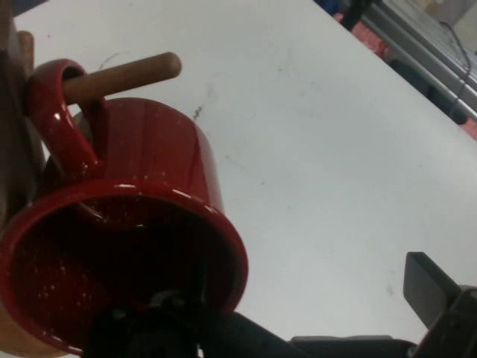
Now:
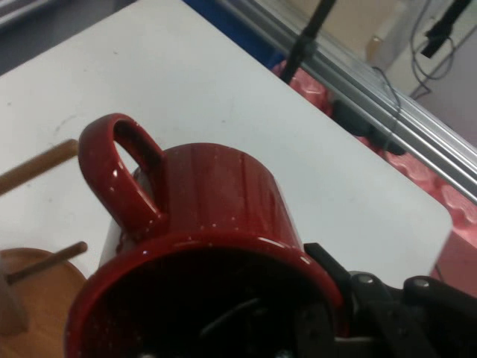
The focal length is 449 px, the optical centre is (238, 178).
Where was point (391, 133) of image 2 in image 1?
[457, 98]
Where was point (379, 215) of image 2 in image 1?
[450, 184]
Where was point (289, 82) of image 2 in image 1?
[349, 33]
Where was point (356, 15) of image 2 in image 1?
out of view
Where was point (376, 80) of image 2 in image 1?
[443, 37]
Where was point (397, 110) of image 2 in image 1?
[466, 72]
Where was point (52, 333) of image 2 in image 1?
hidden
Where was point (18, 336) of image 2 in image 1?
hidden
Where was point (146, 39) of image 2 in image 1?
out of view
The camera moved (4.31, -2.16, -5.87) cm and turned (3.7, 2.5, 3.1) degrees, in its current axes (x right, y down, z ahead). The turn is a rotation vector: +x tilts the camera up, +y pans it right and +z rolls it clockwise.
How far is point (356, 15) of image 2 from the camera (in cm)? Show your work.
Same point in image 1: out of view, so can't triangulate
Estimated depth ≈ 85.2 cm
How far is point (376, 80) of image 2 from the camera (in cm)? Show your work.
Same point in image 1: (443, 37)
Lens distortion: small
Without the rotation = (443, 37) rotated by (-3.7, -2.5, -3.1) degrees = (409, 61)
Parallax in x = 409 − 376 = 33 px
Pixels from centre = 409 − 238 = 171 px
Depth = (focal length × move right − pixels from centre × move ahead) / parallax = (449 × 4.31 − 171 × (-5.87)) / 33 = (1935.19 − (-1003.77)) / 33 = 2938.96 / 33 = 89.1 cm
